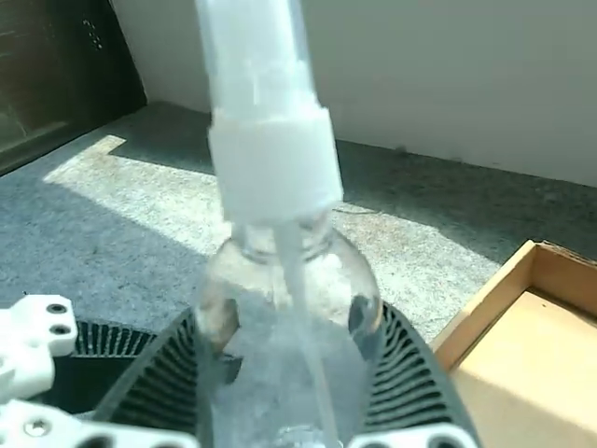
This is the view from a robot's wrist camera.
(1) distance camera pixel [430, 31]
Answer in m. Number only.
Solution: 0.387
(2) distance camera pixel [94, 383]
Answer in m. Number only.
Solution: 0.125
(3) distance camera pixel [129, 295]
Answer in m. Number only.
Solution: 0.357
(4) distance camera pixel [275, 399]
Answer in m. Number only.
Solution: 0.092
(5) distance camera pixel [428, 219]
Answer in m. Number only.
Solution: 0.382
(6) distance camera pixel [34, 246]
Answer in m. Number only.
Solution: 0.430
